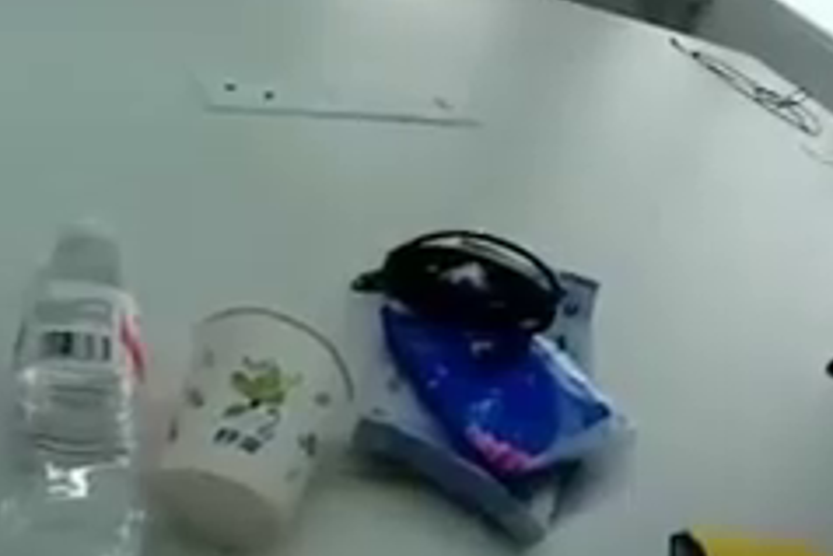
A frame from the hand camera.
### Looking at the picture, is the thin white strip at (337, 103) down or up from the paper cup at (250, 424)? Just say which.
up

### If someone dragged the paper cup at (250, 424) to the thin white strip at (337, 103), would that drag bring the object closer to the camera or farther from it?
farther

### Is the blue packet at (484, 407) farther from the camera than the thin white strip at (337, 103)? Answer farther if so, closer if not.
closer

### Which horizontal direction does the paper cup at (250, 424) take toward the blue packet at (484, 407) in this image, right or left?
right

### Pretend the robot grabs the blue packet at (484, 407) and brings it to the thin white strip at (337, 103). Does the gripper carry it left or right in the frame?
left

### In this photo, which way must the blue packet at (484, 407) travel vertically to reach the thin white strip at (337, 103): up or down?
up

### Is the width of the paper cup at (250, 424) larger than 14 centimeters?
no

